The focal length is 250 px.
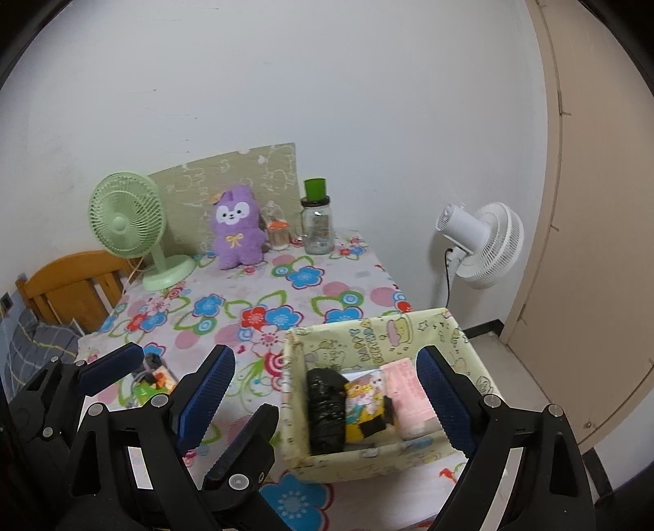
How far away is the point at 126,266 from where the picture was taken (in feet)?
2.15

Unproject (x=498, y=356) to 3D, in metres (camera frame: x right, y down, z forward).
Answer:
(0.972, 0.431, 1.120)

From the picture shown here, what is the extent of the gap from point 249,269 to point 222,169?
303mm

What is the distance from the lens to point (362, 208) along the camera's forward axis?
757mm

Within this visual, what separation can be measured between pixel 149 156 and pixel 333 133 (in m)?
0.55

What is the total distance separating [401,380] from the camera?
0.864 ft

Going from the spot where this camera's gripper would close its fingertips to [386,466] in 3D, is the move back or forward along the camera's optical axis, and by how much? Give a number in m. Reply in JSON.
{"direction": "forward", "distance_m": 0.042}

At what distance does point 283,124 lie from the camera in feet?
1.93

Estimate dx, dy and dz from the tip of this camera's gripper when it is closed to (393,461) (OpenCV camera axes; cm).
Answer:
(5.5, 11.4, 3.4)

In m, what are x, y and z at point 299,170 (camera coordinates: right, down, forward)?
(-0.073, -0.312, 0.667)

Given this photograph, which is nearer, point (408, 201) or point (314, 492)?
point (314, 492)

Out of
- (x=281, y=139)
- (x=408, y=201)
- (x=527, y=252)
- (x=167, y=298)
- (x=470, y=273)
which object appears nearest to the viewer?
(x=167, y=298)

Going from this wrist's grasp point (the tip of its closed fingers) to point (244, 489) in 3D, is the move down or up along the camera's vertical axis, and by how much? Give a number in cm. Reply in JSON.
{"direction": "down", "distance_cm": 3.4}

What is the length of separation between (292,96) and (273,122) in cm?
9.2

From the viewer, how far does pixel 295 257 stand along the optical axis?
647 mm

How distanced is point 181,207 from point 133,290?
0.950ft

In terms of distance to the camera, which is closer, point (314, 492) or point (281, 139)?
point (314, 492)

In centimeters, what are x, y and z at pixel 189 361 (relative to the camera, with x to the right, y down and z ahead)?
(-22.9, 13.8, 36.6)

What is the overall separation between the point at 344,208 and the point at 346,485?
27.58 inches

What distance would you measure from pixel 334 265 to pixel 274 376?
325 millimetres

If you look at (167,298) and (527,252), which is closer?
(167,298)

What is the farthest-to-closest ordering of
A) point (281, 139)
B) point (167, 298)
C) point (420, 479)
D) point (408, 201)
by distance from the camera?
1. point (408, 201)
2. point (281, 139)
3. point (167, 298)
4. point (420, 479)

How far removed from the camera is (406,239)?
836 millimetres

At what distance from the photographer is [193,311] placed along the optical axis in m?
0.48

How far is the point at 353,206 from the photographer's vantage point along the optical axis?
0.75 m

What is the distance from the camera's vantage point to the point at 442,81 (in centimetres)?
55.3

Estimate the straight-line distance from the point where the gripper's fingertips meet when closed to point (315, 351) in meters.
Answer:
0.17
